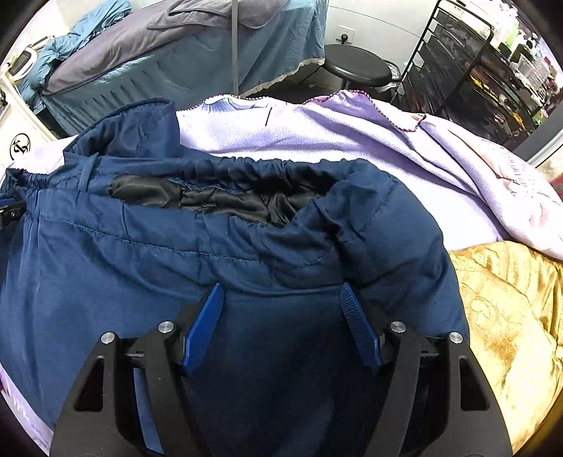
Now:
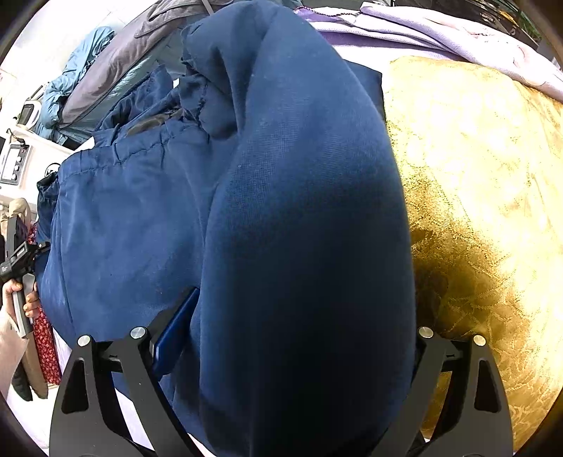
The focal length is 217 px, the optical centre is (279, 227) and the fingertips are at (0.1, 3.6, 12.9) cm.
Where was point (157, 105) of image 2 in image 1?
[161, 164]
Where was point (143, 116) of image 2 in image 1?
[136, 166]
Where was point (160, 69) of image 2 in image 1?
[169, 109]
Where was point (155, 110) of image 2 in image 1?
[158, 170]
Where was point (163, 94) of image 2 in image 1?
[168, 150]
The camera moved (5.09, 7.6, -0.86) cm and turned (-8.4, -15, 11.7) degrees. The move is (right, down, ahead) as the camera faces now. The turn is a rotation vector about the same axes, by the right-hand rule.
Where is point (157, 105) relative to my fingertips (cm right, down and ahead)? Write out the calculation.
In image 1: (161, 164)
Lens distortion: too large to triangulate
Estimated depth ≈ 17.6 cm
Right of the camera ≈ -13.1 cm
Down from the camera ≈ -13.1 cm
From the fingertips = (right, down, depth) − fingertips = (-13.1, -13.1, 17.6) − (0.1, 3.6, 12.9) = (-13.2, -16.7, 4.7) cm
Between the fingers? no
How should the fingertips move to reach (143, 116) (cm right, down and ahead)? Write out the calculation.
In image 1: (136, 166)
Lens distortion: too large to triangulate
Estimated depth ≈ 18.3 cm
Right of the camera ≈ -15.4 cm
Down from the camera ≈ -12.5 cm
From the fingertips = (right, down, depth) − fingertips = (-15.4, -12.5, 18.3) − (0.1, 3.6, 12.9) = (-15.5, -16.1, 5.4) cm
Between the fingers? no
